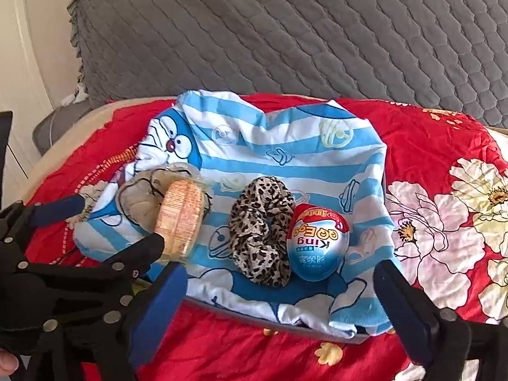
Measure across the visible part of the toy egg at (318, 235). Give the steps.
Real span ≈ 6.1 cm
Edges: (306, 280), (326, 208)
Apparent span = sqrt((326 - 306)^2 + (280 - 208)^2) = 75 px
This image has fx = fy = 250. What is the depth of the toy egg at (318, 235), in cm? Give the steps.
Distance = focal length * real span / apparent span = 250 * 6.1 / 75 = 20.3 cm
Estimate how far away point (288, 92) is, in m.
0.526
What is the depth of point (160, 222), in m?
0.218
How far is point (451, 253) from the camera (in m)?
0.205
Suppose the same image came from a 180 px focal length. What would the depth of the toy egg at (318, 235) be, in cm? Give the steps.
Distance = focal length * real span / apparent span = 180 * 6.1 / 75 = 14.6 cm
